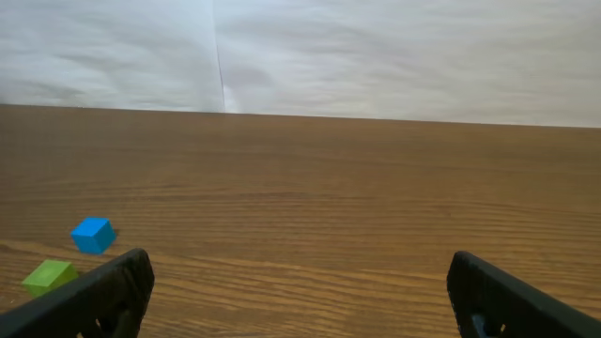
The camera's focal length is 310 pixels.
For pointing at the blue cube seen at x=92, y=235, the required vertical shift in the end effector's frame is down.
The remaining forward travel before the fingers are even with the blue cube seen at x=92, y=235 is 17.0 centimeters.
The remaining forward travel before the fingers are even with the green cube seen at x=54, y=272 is 12.0 centimeters.
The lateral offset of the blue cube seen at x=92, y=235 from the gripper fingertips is 21.7 centimeters left.
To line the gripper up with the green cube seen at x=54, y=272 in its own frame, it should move 22.0 centimeters left and 13.4 centimeters down.
